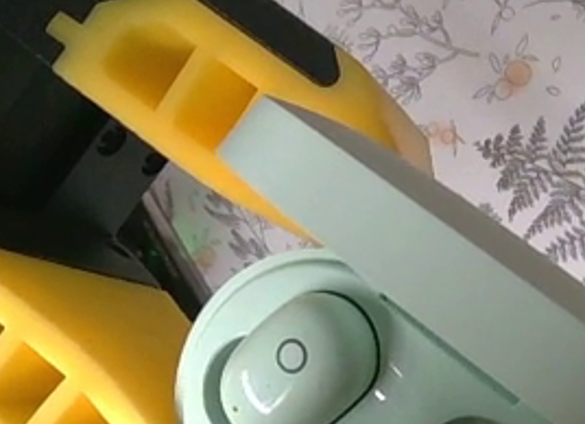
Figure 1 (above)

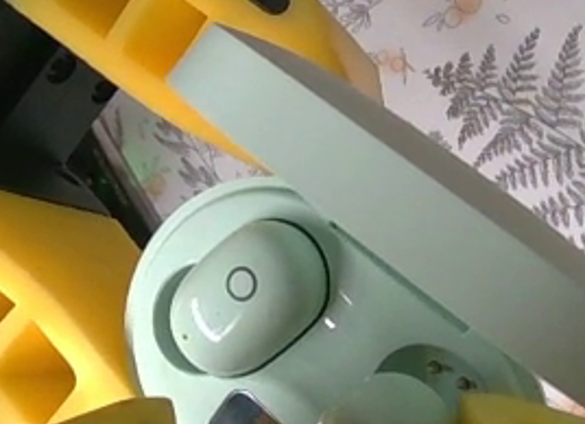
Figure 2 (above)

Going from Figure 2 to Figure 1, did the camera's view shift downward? no
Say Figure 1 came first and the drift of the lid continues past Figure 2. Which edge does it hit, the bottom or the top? the top
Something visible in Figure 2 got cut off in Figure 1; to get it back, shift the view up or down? down
